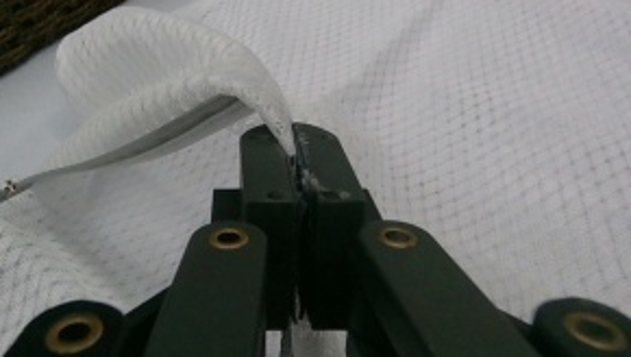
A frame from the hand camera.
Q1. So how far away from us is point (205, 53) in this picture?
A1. 16.1 centimetres

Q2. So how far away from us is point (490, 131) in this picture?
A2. 21.2 centimetres

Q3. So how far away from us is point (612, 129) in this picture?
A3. 21.0 centimetres

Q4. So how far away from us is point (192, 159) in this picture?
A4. 20.4 centimetres

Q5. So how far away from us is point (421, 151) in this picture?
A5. 20.7 centimetres

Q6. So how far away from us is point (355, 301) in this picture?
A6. 8.1 centimetres

